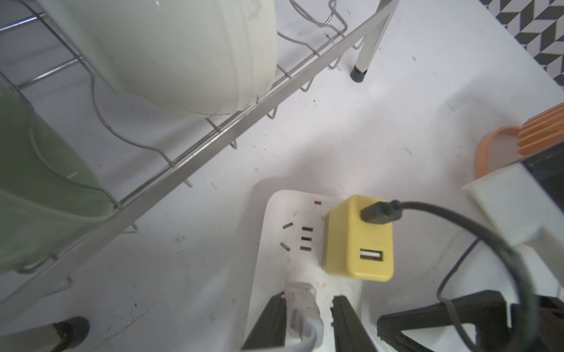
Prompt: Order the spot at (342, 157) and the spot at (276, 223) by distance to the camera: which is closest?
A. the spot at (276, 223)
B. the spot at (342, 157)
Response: A.

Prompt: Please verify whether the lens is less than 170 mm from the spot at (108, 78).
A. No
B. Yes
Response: B.

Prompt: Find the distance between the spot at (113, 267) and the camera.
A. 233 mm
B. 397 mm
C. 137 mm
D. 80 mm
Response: C.

